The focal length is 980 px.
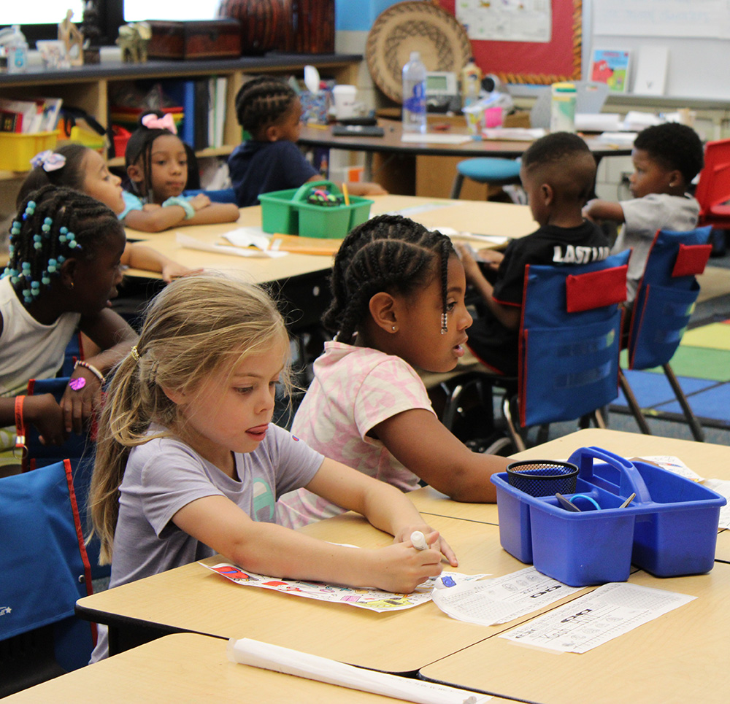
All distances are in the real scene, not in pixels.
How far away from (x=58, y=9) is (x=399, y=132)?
1.90 metres

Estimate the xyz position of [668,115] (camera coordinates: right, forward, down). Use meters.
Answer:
(1.55, 5.04, -1.21)

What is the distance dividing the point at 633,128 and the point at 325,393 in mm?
3797

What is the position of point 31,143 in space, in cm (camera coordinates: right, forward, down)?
(-143, 422, -90)

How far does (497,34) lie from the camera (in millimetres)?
6570

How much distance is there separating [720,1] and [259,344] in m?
5.34

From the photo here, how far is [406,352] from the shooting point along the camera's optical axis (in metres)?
1.64

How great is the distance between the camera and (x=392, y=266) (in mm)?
1618

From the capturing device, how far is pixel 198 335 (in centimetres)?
129

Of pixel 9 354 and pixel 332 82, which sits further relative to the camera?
pixel 332 82

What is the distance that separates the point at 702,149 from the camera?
330 centimetres

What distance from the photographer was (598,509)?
1177mm

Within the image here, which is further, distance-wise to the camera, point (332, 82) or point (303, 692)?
point (332, 82)

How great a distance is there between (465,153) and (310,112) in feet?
3.98

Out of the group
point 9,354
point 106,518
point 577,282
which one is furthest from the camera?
point 577,282

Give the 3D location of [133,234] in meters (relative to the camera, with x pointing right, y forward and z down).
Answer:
(-0.72, 3.07, -0.37)

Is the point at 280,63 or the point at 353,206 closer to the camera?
the point at 353,206

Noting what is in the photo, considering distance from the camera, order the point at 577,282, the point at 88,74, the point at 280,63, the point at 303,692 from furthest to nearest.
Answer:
1. the point at 280,63
2. the point at 88,74
3. the point at 577,282
4. the point at 303,692

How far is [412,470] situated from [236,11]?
486cm

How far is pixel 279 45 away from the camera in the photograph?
5.95 metres

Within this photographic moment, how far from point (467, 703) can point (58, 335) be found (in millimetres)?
1414

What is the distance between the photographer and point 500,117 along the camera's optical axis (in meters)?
5.04

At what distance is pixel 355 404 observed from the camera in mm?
1530
